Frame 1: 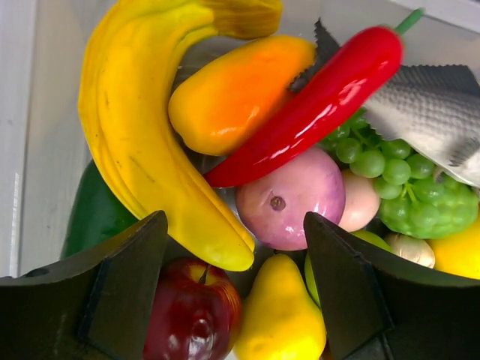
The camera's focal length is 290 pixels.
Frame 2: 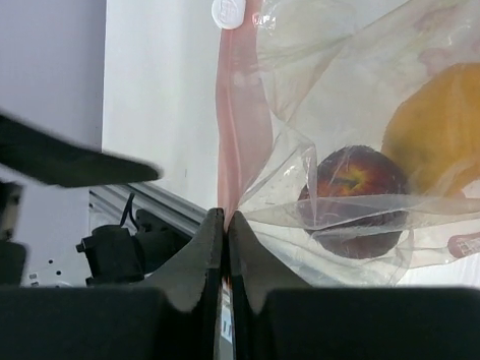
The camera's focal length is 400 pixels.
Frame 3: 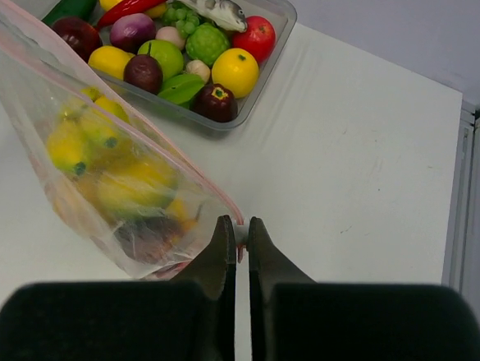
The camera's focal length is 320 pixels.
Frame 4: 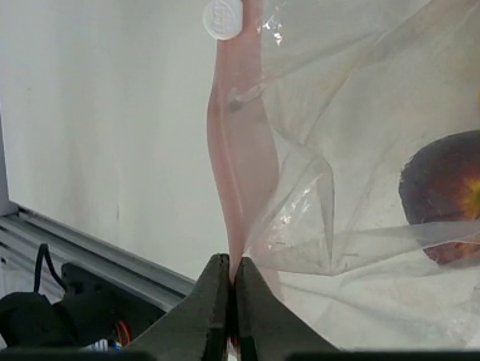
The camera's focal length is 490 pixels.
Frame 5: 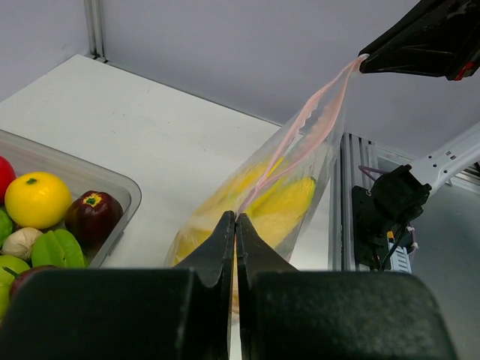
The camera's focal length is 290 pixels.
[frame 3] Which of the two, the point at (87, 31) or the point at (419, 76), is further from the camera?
The point at (419, 76).

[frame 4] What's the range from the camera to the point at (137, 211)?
Approx. 54.4 cm.

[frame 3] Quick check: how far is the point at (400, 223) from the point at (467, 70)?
Approx. 36.0 cm.

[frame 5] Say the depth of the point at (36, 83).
Approx. 63.9 cm.

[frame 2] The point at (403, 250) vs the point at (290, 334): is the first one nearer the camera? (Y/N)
N.

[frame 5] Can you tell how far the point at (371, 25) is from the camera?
Approx. 62.9 cm.

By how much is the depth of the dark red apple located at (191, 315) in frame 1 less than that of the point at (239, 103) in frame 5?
65.3 cm.

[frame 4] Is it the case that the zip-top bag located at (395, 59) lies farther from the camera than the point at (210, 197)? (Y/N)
N.

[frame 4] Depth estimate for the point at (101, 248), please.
Approx. 61.0 cm.

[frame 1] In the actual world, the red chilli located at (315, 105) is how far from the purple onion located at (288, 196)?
Approx. 6.0 cm.

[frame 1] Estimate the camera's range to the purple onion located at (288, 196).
Approx. 19.0 cm.

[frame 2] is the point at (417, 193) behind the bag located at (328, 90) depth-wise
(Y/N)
N.

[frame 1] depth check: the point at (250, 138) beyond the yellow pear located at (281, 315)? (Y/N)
N.

